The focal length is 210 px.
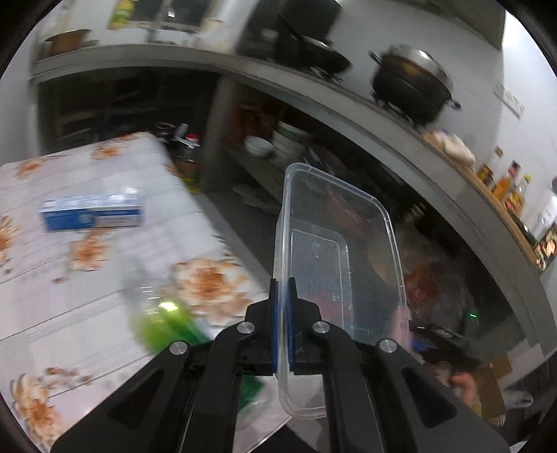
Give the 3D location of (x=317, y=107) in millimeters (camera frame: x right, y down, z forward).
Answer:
(114, -369, 536)

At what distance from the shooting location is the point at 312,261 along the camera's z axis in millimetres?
185

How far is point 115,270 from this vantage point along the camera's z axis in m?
0.237

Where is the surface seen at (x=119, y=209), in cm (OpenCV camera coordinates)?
(-24.7, -4.0, 26.5)

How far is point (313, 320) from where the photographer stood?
8.8 centimetres

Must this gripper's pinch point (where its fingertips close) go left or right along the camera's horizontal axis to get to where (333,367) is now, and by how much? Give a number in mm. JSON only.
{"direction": "right", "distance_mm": 18}

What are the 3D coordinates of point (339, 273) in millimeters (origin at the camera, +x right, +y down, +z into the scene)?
(56, 35, 191)

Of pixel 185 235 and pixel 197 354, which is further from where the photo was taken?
pixel 185 235

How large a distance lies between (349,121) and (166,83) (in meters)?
1.135

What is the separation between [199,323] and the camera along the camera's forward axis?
9.59 inches

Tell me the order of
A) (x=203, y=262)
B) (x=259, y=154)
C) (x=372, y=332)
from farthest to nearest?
(x=259, y=154) → (x=203, y=262) → (x=372, y=332)

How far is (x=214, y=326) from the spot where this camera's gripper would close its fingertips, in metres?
0.165

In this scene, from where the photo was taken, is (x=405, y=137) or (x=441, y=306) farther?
(x=441, y=306)

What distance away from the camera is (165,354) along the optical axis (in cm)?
6.0

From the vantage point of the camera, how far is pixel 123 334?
0.187 meters

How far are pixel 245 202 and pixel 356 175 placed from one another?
651 mm

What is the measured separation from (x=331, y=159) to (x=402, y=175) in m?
0.444

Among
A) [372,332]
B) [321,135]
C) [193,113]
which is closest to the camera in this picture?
[372,332]

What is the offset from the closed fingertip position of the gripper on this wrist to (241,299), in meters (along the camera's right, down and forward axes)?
(-0.052, 0.057, 0.159)

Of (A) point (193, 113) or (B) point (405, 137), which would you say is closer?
(B) point (405, 137)

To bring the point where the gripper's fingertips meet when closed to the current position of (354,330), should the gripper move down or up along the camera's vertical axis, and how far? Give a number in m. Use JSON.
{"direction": "down", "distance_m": 0.048}

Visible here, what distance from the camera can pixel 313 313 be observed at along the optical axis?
0.305ft

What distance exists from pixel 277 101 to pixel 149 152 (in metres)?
0.786

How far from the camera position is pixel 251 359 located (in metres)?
0.068

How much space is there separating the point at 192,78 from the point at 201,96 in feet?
0.583

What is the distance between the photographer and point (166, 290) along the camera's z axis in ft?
0.837

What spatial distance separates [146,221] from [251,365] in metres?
0.342
